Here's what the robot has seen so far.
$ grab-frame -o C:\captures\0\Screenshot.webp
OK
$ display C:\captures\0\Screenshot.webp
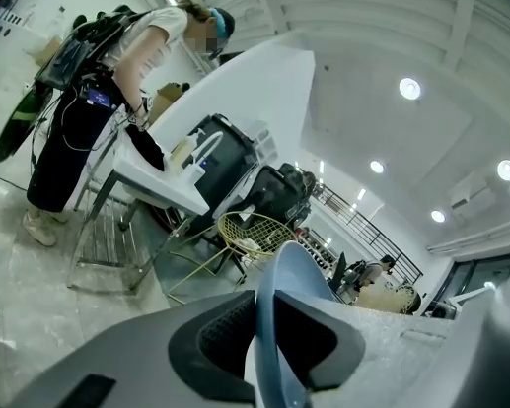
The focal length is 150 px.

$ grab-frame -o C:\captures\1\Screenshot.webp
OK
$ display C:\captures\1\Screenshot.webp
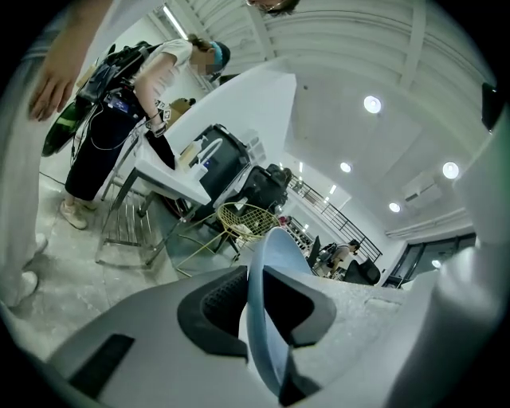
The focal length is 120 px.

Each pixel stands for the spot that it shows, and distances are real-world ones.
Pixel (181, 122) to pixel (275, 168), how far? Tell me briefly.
roughly 1.12 meters
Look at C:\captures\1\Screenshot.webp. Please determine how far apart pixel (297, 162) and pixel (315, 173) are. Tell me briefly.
Looks like 1.23 meters.
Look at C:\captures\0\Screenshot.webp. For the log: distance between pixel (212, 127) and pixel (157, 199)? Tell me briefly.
About 0.96 meters, straight-line.
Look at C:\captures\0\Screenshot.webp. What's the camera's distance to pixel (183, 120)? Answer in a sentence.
The camera is 1.20 meters from pixel (183, 120).
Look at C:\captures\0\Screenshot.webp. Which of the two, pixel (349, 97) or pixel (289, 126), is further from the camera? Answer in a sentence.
Pixel (349, 97) is more distant.
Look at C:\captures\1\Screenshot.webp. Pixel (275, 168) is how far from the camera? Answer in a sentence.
Pixel (275, 168) sits about 1.25 meters away.
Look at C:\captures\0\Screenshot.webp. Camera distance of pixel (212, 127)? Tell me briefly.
Roughly 1.28 meters from the viewpoint.
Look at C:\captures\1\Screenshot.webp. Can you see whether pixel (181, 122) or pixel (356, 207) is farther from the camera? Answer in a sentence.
The more distant is pixel (356, 207).
